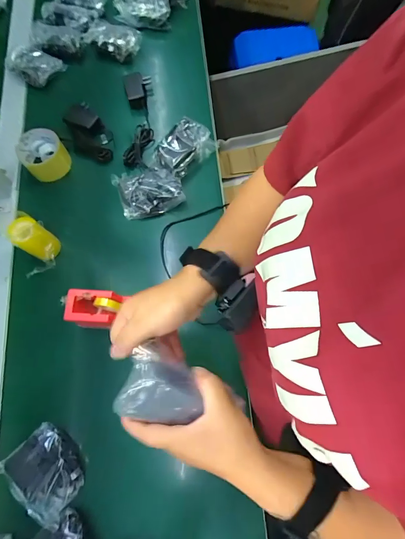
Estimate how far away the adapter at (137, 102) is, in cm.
67.3
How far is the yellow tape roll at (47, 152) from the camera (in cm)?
62.7
